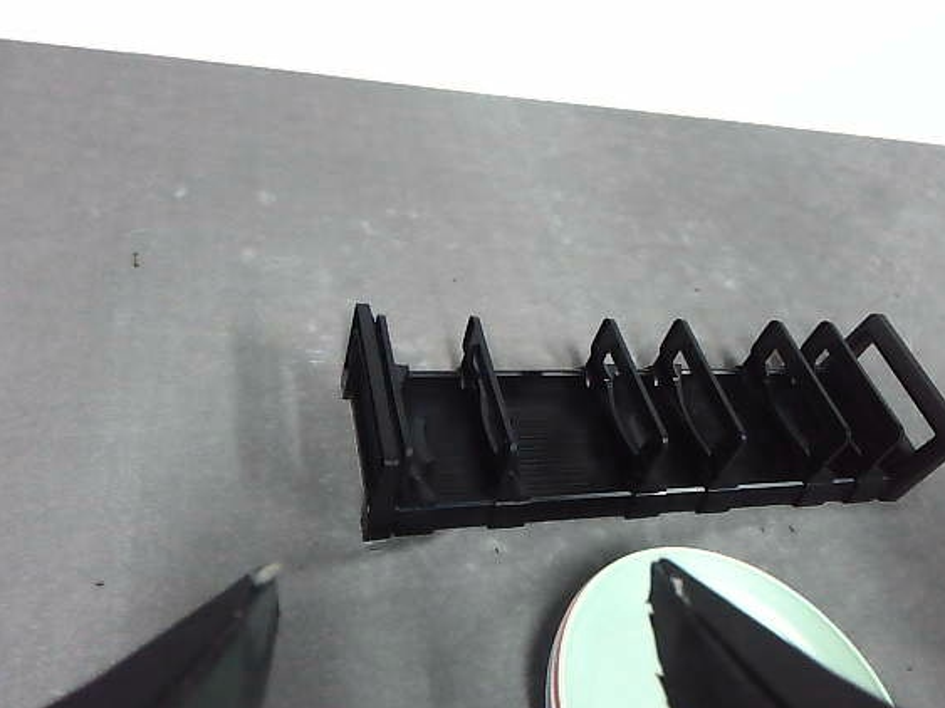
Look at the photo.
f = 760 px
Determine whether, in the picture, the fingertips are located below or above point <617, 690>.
above
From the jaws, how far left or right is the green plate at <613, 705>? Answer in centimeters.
right 7.9
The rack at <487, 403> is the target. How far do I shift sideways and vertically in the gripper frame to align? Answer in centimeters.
right 1.2; down 8.8
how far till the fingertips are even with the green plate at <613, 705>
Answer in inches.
8.9
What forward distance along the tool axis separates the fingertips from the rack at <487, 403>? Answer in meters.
0.320
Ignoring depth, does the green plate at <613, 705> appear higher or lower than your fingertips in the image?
lower
